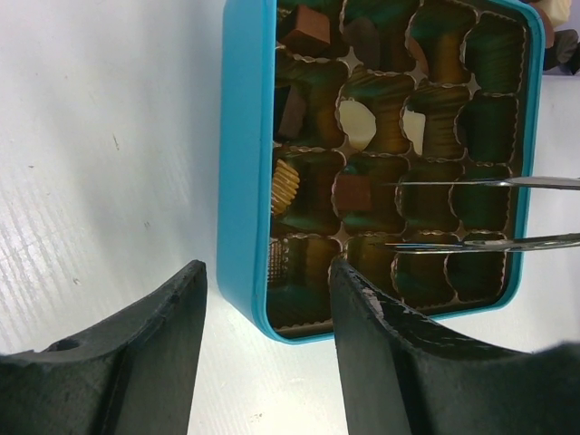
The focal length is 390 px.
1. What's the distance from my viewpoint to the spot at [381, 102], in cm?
around 22.6 centimeters
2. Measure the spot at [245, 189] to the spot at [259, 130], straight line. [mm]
around 30 millimeters
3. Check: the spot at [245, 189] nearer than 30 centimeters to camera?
yes
